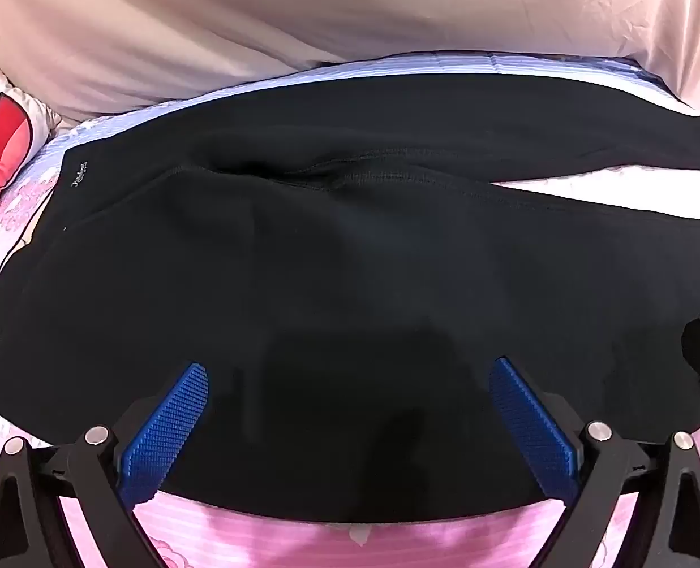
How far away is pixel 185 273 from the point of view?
0.631ft

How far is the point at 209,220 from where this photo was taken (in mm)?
206

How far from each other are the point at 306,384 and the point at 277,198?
0.384 feet

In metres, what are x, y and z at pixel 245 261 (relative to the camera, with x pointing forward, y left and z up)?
(0.193, 0.060, 0.013)

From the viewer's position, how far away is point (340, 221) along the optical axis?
19.8 centimetres

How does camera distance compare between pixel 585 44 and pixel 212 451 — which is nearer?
pixel 212 451

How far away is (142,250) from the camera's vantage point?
203mm

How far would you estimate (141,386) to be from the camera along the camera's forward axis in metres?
0.158

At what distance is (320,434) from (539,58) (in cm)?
48.6

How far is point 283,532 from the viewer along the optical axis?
11.7 cm

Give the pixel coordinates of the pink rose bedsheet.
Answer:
(326, 558)

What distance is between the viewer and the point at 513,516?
0.110m

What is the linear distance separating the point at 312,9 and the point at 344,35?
53 millimetres

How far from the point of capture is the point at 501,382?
0.105 metres

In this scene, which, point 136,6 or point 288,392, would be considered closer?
point 288,392

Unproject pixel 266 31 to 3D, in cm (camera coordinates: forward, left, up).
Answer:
(29.7, 9.1, 27.2)

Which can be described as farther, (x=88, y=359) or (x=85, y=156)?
(x=85, y=156)

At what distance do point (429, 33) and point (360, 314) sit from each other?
12.56 inches
